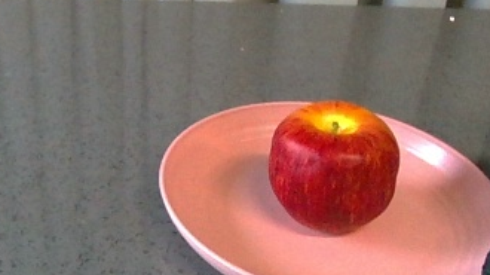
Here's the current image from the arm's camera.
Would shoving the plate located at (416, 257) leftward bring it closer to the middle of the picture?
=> yes
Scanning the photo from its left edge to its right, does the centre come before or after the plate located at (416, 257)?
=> before
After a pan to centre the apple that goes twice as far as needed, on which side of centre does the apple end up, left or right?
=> left
